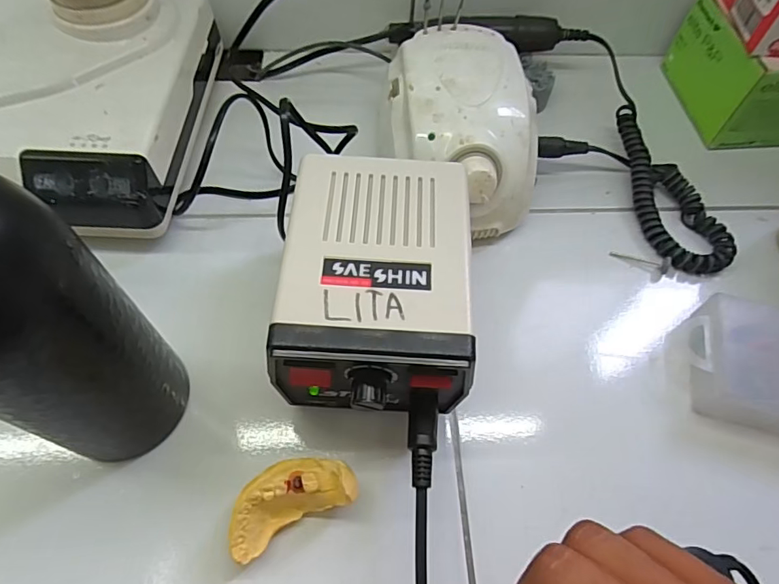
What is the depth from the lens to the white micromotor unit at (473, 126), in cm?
35.7
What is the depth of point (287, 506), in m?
0.241
